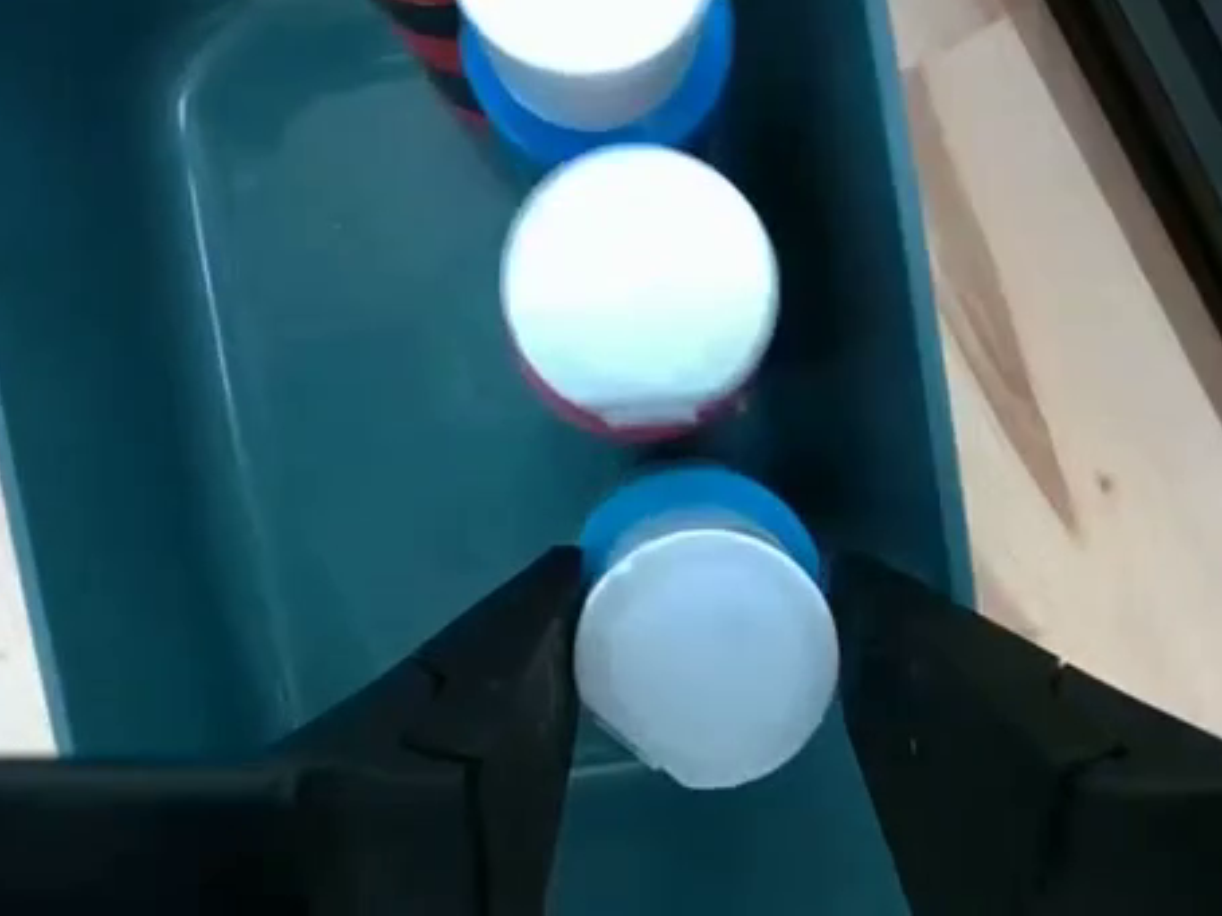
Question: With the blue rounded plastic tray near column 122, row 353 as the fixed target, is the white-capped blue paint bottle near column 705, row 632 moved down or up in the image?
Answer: up

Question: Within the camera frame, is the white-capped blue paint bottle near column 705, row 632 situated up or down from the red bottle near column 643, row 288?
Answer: down

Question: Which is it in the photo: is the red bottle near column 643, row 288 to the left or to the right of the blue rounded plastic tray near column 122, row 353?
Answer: right

